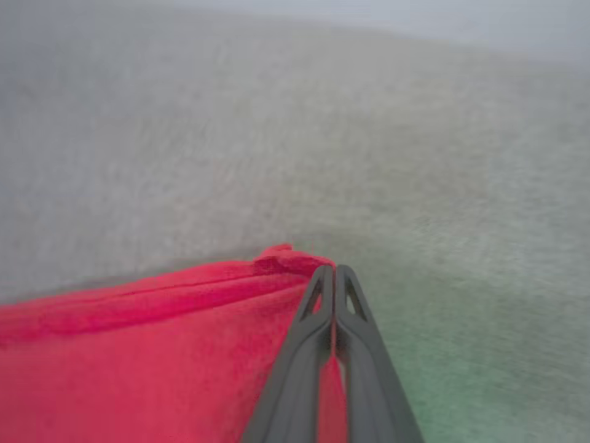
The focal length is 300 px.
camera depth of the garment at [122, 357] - 0.146 m
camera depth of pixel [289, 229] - 0.159 m
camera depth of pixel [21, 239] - 0.195 m
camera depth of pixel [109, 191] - 0.192 m
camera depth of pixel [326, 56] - 0.203 m
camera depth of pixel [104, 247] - 0.179 m
